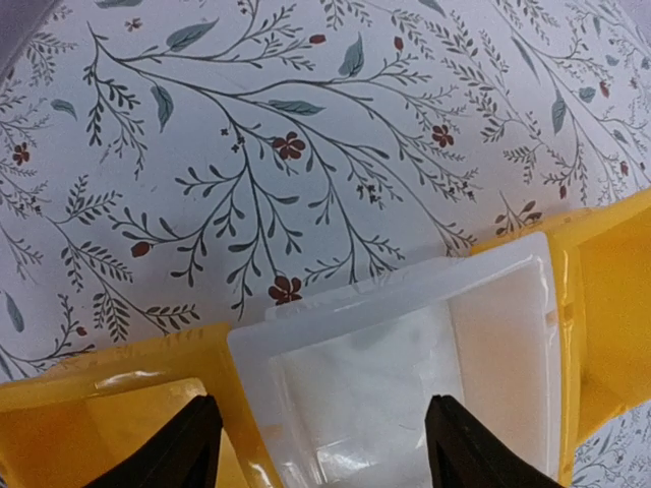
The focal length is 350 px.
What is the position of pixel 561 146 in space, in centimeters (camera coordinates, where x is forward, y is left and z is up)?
(20.9, -17.8, 6.8)

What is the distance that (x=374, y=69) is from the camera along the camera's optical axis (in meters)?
0.184

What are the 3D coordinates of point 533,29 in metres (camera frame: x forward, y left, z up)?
(0.207, -0.169, 0.167)

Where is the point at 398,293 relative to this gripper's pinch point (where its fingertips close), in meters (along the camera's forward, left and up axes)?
(0.012, -0.023, 0.035)

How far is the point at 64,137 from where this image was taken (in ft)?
0.504

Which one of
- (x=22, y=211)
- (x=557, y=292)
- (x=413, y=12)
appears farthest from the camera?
(x=413, y=12)

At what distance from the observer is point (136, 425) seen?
0.157 metres

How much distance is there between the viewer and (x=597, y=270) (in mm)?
196

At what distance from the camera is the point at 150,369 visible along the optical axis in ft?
0.319

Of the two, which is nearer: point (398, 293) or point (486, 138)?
point (398, 293)

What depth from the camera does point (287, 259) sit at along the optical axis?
17.6 centimetres

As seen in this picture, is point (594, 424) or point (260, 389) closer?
point (260, 389)

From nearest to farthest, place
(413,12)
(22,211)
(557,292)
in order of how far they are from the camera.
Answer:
(557,292), (22,211), (413,12)

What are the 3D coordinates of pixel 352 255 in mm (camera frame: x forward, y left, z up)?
(181, -16, -9)

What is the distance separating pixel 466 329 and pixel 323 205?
0.105 m

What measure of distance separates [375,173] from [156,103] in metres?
0.126

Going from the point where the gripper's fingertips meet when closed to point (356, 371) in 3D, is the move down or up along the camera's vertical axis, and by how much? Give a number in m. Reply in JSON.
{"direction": "down", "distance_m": 0.020}

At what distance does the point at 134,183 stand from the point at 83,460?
159 mm

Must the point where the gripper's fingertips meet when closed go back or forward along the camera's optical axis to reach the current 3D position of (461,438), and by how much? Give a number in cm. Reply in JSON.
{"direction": "back", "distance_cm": 2.6}

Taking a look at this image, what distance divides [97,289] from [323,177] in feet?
0.449

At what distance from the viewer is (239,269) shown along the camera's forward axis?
17.2 centimetres

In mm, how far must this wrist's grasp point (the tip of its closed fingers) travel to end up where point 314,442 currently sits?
104

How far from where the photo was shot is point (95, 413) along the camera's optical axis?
0.505ft

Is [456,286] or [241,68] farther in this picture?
[241,68]

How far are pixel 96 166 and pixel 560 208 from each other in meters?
0.298

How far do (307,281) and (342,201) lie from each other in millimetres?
45

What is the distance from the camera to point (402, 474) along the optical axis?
0.185m
